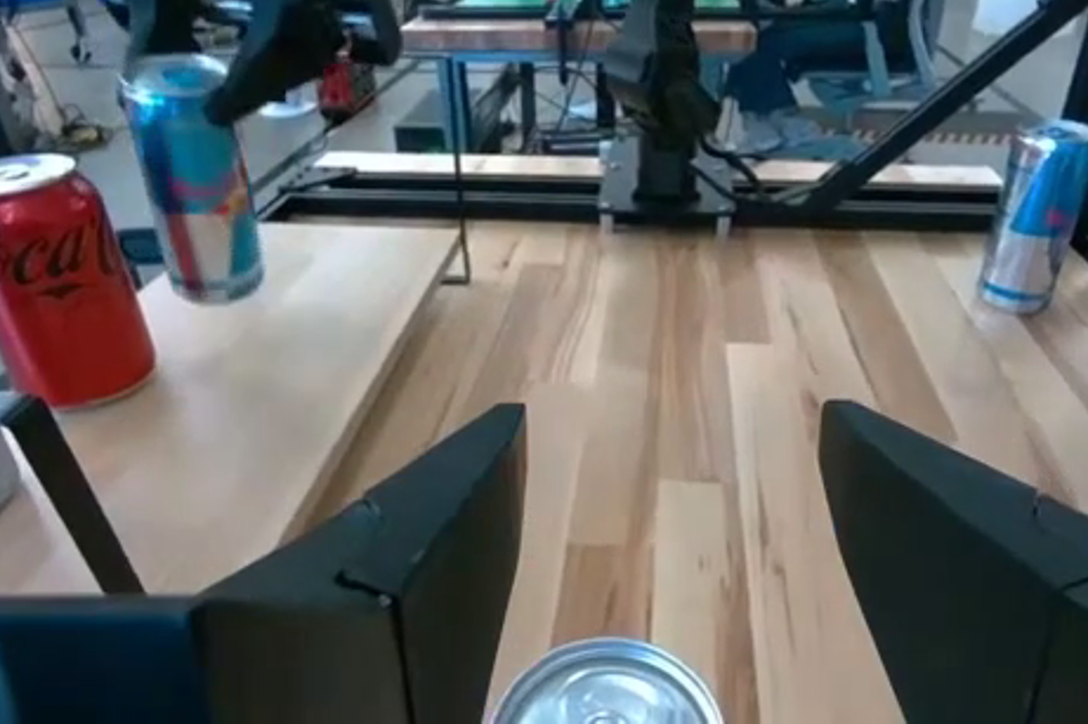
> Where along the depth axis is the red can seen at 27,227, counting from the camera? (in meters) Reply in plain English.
From the viewpoint of this photo, the red can seen at 27,227 is 0.347 m away.
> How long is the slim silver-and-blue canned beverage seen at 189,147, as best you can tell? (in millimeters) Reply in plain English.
The object referred to as the slim silver-and-blue canned beverage seen at 189,147 is roughly 142 mm long.
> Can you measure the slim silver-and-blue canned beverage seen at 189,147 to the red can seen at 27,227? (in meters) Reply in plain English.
Between the slim silver-and-blue canned beverage seen at 189,147 and the red can seen at 27,227, the distance is 0.085 m.
